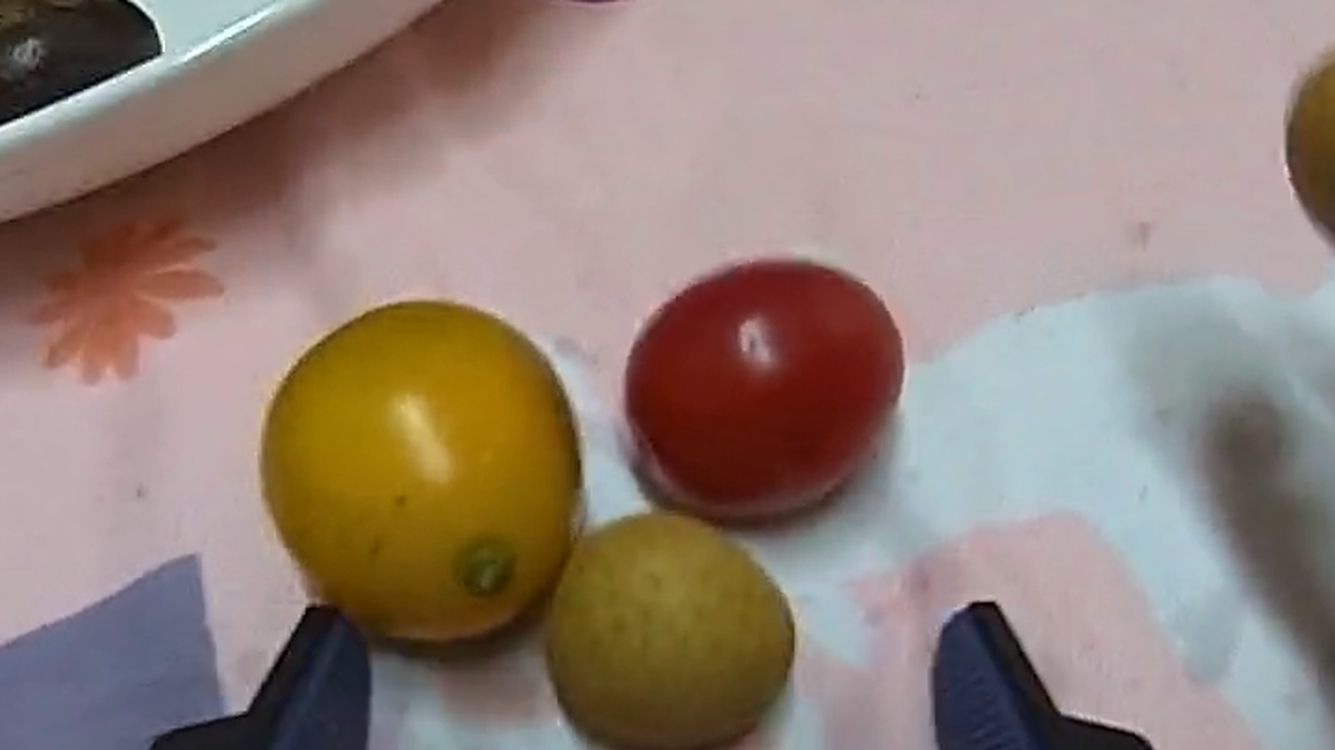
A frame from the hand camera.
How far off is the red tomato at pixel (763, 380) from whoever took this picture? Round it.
It's 12 cm away.

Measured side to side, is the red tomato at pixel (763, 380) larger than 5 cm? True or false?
False

